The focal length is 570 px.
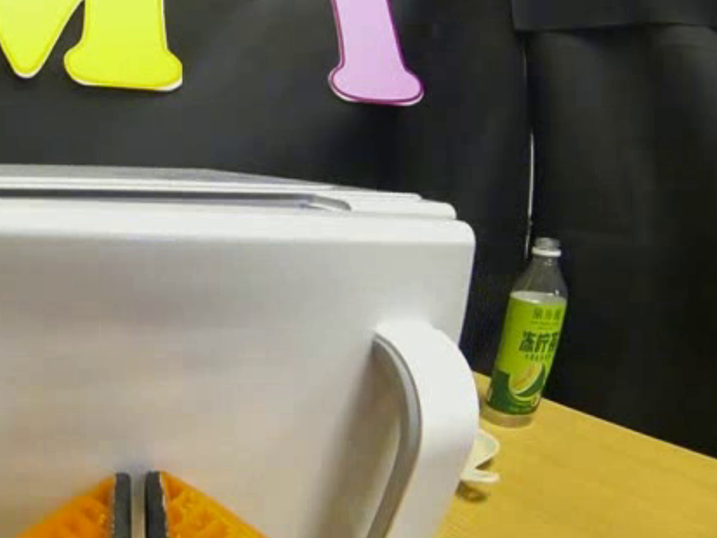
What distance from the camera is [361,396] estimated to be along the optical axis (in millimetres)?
166

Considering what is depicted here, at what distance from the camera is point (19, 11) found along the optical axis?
44.6 centimetres

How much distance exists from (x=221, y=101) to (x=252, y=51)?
9.3 cm

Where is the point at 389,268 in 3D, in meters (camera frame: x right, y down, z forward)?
(0.009, 0.000, 0.161)

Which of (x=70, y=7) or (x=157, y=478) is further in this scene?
(x=70, y=7)

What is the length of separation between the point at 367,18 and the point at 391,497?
2.549 feet

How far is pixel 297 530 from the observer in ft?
0.550

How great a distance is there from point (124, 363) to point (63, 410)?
2.1 centimetres

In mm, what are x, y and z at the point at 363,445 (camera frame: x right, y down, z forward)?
(5, 63, 171)

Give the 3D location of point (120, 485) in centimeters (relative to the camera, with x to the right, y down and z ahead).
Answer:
(-5.6, 6.4, 12.3)

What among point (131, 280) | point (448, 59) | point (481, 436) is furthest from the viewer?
point (448, 59)

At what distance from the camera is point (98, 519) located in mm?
106

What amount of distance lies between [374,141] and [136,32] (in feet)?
1.221

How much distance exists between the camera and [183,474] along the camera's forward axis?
0.456 feet

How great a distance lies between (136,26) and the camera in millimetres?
539

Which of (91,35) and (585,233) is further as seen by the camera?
(585,233)

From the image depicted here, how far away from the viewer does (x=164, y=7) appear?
21.99 inches

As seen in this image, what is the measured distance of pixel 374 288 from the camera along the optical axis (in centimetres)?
15.9

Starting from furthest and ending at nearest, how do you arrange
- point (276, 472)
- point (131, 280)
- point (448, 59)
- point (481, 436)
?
1. point (448, 59)
2. point (481, 436)
3. point (276, 472)
4. point (131, 280)

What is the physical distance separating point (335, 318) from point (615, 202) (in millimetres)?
928

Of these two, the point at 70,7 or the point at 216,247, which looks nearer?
the point at 216,247

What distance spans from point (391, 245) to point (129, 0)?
0.564 metres

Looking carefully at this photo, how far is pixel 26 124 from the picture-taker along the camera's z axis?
474mm
